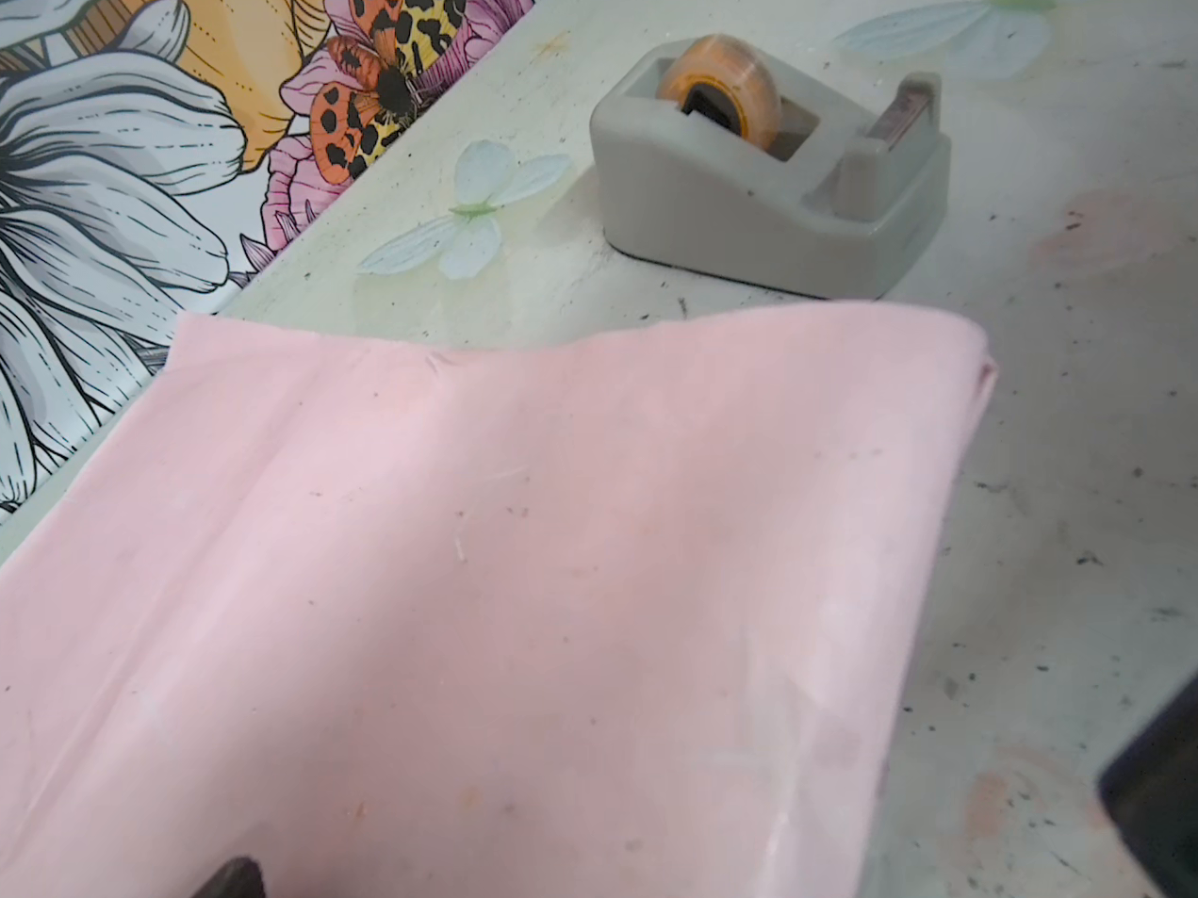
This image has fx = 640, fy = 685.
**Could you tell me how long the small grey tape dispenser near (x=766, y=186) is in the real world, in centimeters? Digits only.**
12.1

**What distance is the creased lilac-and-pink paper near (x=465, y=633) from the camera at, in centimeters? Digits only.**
10.4

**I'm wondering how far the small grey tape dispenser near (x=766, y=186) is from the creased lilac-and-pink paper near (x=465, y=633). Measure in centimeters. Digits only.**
18.1

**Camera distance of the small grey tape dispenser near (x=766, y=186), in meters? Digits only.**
0.206

